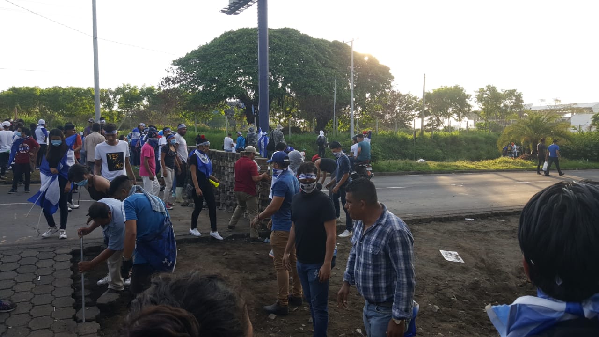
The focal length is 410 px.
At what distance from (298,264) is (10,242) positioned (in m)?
5.38

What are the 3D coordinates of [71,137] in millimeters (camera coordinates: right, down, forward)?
(-4529, -619, 8148)

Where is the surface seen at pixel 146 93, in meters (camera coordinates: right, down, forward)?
(-16.60, -8.14, 44.38)

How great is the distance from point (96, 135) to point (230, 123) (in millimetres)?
44603

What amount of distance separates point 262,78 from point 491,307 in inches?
459

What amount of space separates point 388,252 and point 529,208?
1625mm

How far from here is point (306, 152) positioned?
27000 millimetres

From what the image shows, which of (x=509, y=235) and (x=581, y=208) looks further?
(x=509, y=235)

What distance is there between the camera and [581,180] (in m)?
1.43

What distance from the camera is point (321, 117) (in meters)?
37.8

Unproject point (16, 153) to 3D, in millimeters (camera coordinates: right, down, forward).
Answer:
(-7278, -379, 10539)

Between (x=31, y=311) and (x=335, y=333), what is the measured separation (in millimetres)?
3229

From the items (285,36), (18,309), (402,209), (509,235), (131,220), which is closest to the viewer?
(131,220)

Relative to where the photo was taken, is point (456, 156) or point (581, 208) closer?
point (581, 208)

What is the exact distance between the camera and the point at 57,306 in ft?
14.6

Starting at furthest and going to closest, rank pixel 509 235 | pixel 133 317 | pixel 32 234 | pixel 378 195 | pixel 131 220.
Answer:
1. pixel 378 195
2. pixel 509 235
3. pixel 32 234
4. pixel 131 220
5. pixel 133 317

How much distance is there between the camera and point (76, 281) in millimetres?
5371

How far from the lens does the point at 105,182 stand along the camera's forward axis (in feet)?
16.0

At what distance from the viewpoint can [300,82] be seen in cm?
3180

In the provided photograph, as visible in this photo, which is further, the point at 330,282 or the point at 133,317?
the point at 330,282

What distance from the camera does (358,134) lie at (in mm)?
10320

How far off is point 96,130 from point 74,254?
14.9 feet

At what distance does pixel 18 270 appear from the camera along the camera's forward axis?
5.43 metres
